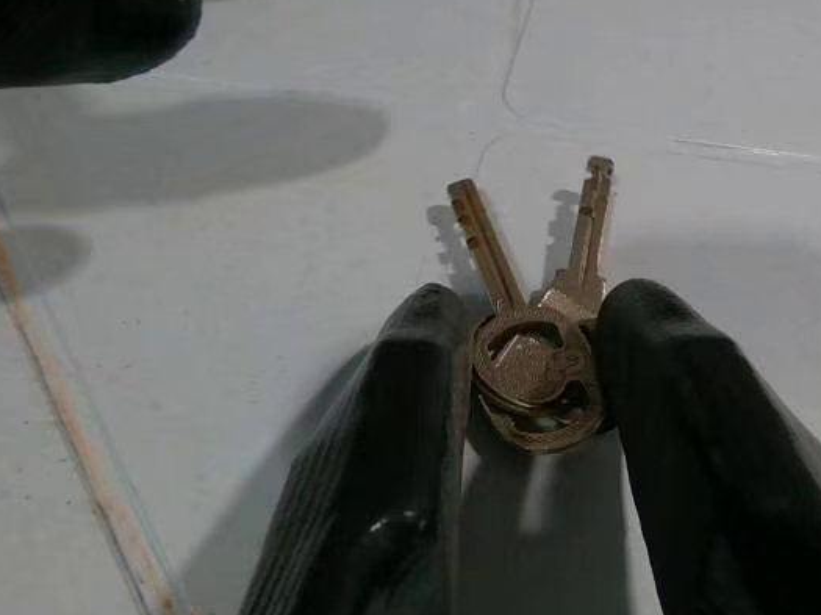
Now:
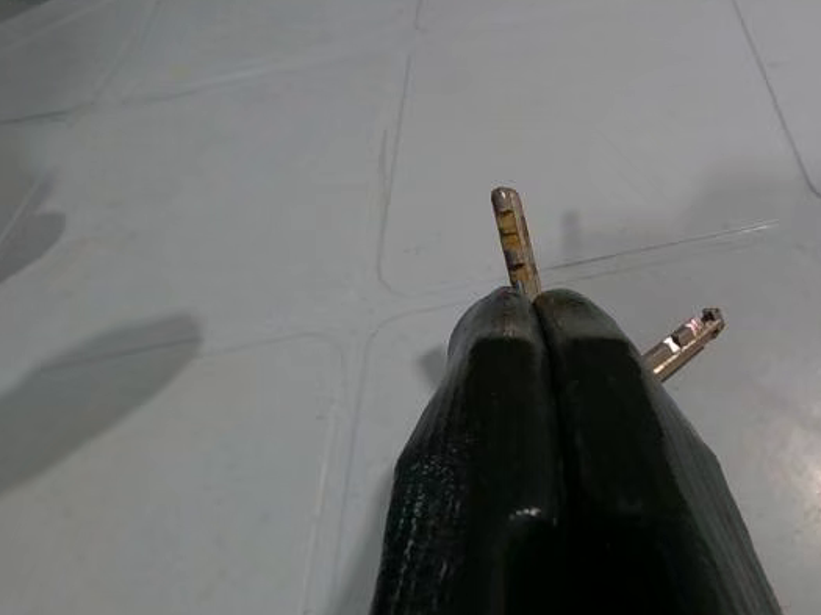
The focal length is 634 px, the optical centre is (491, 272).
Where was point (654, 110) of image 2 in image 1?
[783, 46]
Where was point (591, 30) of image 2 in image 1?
out of view
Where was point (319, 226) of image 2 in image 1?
[447, 38]
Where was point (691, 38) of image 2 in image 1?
out of view
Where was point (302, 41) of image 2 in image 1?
out of view
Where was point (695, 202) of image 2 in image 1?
[813, 129]
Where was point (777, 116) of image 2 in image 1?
out of view
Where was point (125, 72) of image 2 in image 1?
out of view
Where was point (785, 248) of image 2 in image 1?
out of view
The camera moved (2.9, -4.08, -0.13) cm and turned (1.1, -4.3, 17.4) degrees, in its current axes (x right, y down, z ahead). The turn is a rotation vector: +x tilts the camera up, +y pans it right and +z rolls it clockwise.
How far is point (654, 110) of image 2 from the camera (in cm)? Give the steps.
In image 1: (783, 46)
Lens distortion: small
Corrected for the turn = (783, 46) rotated by (-1.1, 4.3, -17.4) degrees = (757, -34)
Parallax in y = -34 - 110 = -144 px
Pixels from centre = -34 - 272 = -306 px
Depth = (focal length · move down - pixels from centre · move ahead) / parallax = (634 · (-4.08) - (-306) · (-0.13)) / (-144) = (-2586.72 - 39.78) / (-144) = -2626.5 / (-144) = 18.2 cm
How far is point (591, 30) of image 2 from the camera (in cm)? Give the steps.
In image 1: out of view, so can't triangulate
Estimated depth ≈ 21.1 cm
